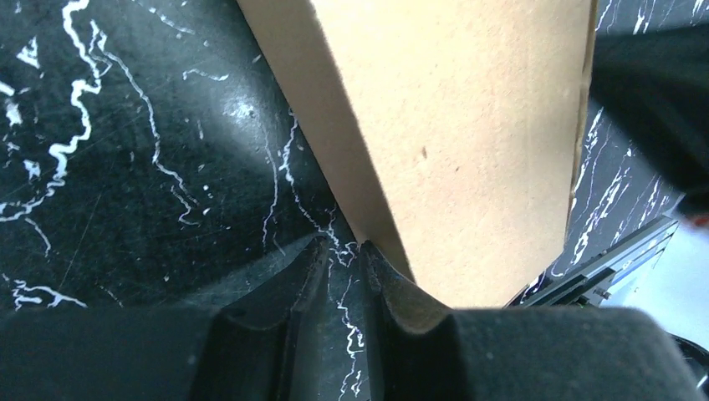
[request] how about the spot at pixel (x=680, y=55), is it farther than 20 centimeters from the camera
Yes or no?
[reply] No.
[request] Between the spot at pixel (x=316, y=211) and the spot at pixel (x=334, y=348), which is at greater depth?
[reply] spot at pixel (x=334, y=348)
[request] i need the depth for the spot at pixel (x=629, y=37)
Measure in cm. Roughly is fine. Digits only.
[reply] 14
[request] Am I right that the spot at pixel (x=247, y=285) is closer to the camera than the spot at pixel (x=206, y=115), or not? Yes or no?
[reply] No.
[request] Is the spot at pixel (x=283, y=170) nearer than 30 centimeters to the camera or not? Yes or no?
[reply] Yes.
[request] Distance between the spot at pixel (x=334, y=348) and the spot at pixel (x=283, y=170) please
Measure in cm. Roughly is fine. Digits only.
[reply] 12
